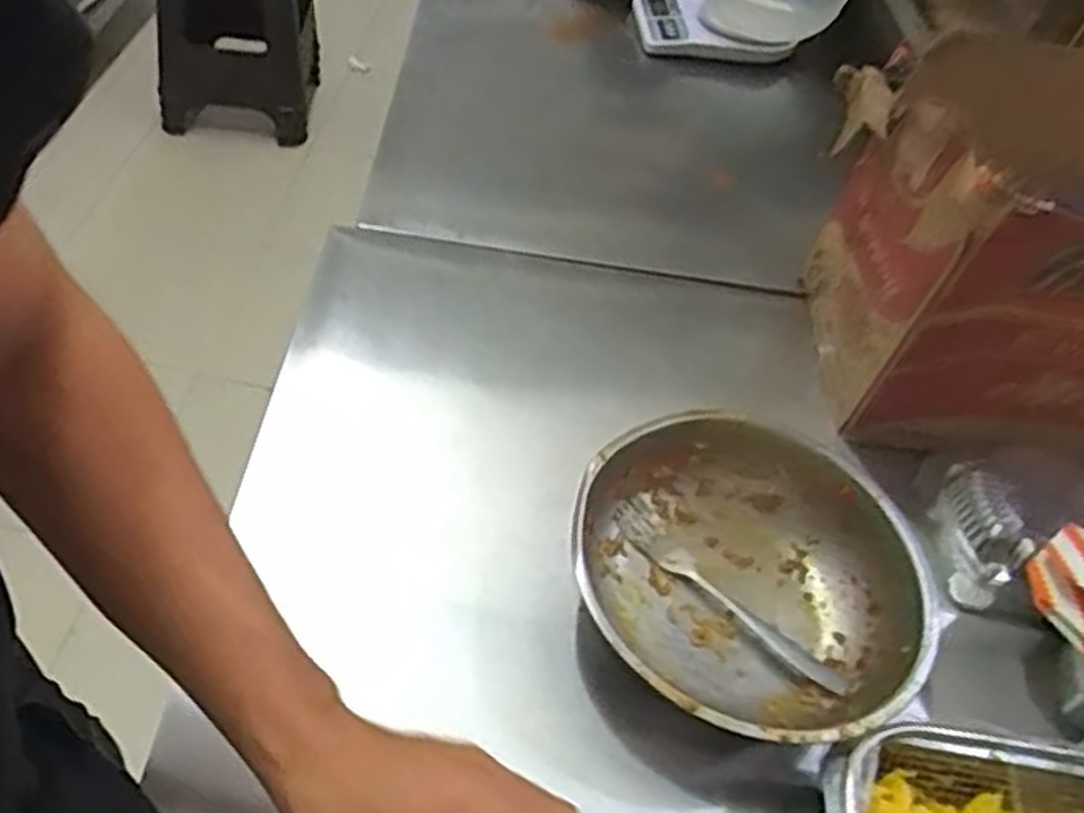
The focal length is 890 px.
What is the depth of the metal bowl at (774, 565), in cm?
59.2
